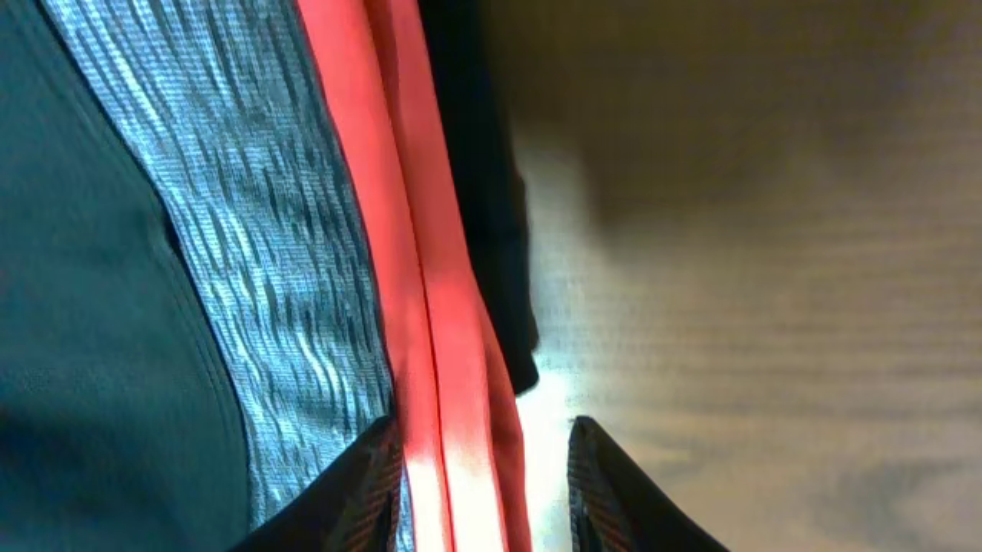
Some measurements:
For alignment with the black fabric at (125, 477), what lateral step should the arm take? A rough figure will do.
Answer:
11 cm to the left, roughly.
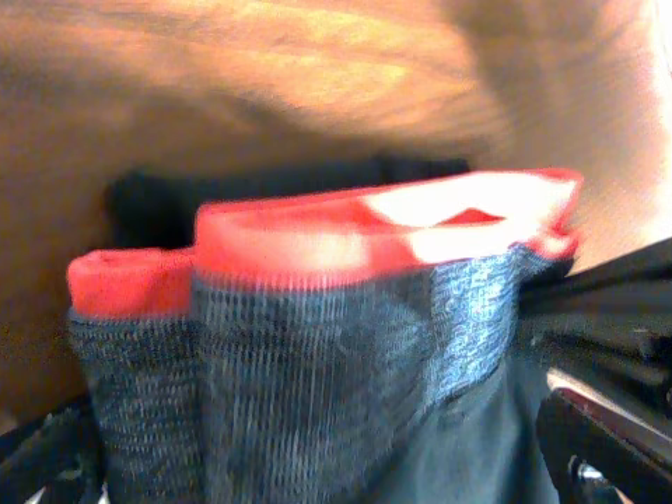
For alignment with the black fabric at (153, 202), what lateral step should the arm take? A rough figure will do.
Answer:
4 cm to the left, roughly.
